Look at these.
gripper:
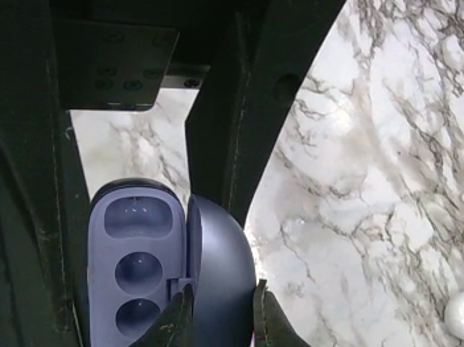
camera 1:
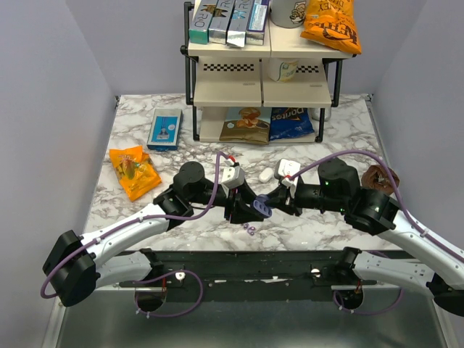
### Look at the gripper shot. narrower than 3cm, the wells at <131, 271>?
yes

